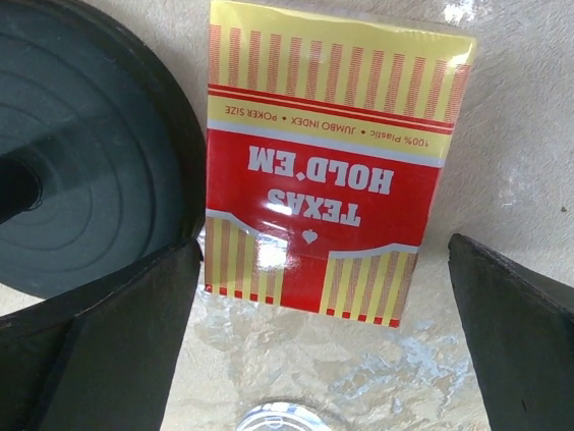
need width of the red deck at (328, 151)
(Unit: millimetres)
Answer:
Approximately 65 mm.
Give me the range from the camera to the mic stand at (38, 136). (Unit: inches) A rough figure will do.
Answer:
5 in from the camera.
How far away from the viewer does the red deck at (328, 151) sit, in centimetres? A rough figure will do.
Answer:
I'd say 12 cm.
